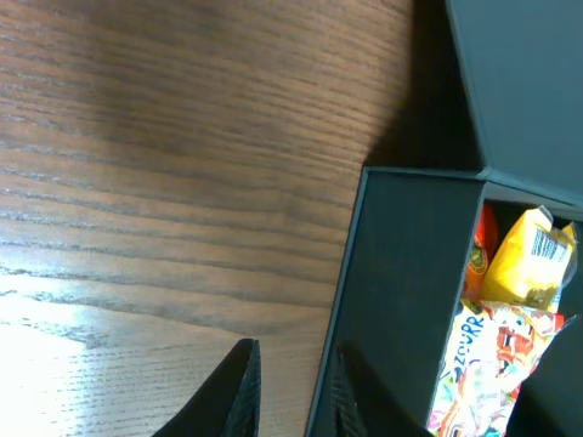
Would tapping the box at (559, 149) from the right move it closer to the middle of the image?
Yes.
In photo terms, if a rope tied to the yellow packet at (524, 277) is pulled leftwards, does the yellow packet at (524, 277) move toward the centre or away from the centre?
Toward the centre.
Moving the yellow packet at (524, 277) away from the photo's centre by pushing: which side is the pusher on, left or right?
Left.
